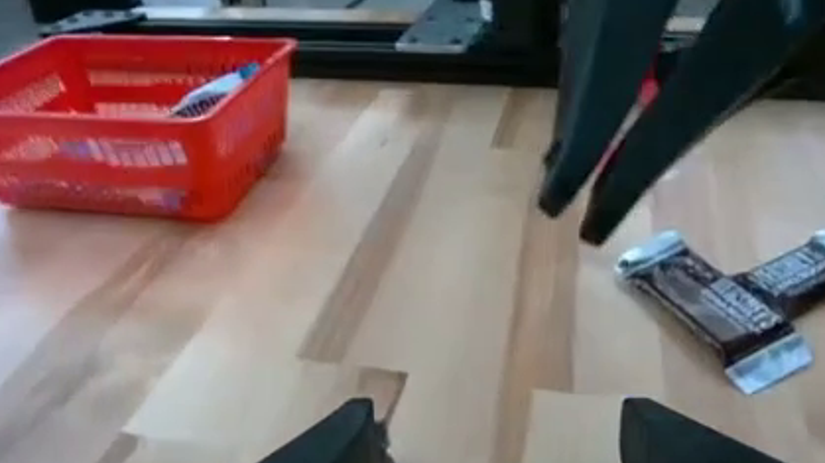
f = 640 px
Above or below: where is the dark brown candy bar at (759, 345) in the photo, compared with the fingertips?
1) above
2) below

1)

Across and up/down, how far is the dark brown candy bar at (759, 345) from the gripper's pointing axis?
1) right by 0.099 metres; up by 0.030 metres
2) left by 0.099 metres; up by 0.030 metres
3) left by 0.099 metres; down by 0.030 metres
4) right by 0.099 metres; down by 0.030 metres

4)

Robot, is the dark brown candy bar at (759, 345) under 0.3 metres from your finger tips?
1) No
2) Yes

2)

